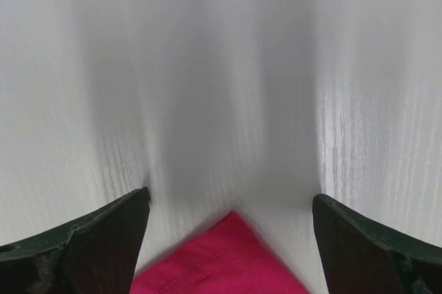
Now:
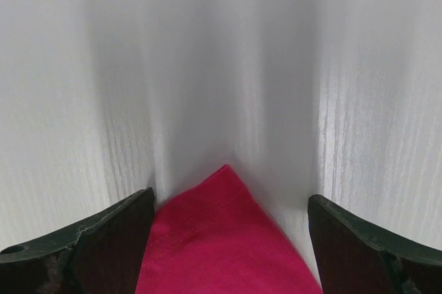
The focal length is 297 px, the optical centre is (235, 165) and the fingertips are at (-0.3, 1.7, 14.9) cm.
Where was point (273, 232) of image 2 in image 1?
[282, 271]
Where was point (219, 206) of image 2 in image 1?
[228, 250]
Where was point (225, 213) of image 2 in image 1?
[233, 256]
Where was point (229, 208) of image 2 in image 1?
[237, 252]
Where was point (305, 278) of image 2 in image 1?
out of view
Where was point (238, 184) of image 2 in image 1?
[245, 230]
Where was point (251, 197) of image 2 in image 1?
[259, 242]
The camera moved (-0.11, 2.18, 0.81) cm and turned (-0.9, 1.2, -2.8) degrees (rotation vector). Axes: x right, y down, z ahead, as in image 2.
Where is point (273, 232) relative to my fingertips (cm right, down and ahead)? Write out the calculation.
Match in image 1: (282, 271)
Lens distortion: small
Corrected for the turn = (282, 271) rotated by (0.9, -1.2, 2.8) degrees = (270, 267)
Disparity in y = 267 - 232 = 35 px
Pixels from centre = 267 - 165 = 102 px
Depth = (focal length * move down - pixels from centre * move ahead) / disparity = (297 * 2.18 - 102 * 0.81) / 35 = (647.46 - 82.62) / 35 = 564.84 / 35 = 16.1 cm
Right of the camera = (x - centre x) * depth / focal length = (273 - 235) * 16.1 / 297 = 2.1 cm
Down from the camera = (y - centre y) * depth / focal length = (232 - 165) * 16.1 / 297 = 3.6 cm
From the fingertips = (right, down, depth) - fingertips = (2.1, 3.6, 16.1) - (-0.3, 1.7, 14.9) = (2.4, 1.9, 1.2) cm
Would closing now pinch that exact spot? no
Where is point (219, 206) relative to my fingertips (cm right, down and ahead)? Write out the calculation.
Match in image 1: (228, 250)
Lens distortion: small
Corrected for the turn = (228, 250) rotated by (0.9, -1.2, 2.8) degrees = (218, 244)
Disparity in y = 244 - 206 = 38 px
Pixels from centre = 244 - 165 = 79 px
Depth = (focal length * move down - pixels from centre * move ahead) / disparity = (297 * 2.18 - 79 * 0.81) / 38 = (647.46 - 63.99) / 38 = 583.47 / 38 = 15.4 cm
Right of the camera = (x - centre x) * depth / focal length = (219 - 235) * 15.4 / 297 = -0.8 cm
Down from the camera = (y - centre y) * depth / focal length = (206 - 165) * 15.4 / 297 = 2.1 cm
From the fingertips = (right, down, depth) - fingertips = (-0.8, 2.1, 15.4) - (-0.3, 1.7, 14.9) = (-0.5, 0.4, 0.5) cm
Would closing now pinch that exact spot? yes
